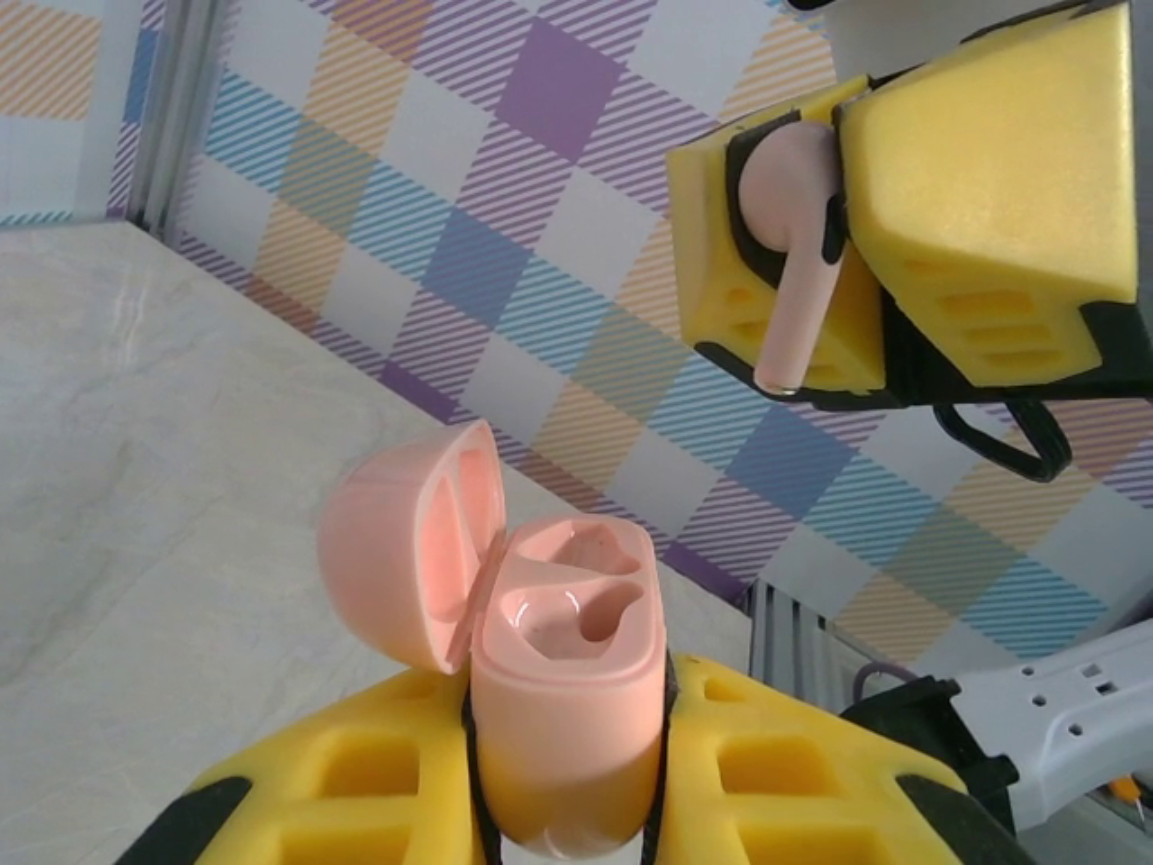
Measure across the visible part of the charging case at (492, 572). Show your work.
Actual size ≈ 4.5 cm
Endpoints: (398, 446), (655, 790)
Apparent size = √((655 − 398)² + (790 − 446)²) = 429 px
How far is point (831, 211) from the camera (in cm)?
8.1
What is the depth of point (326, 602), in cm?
42.7
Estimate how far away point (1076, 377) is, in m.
0.110
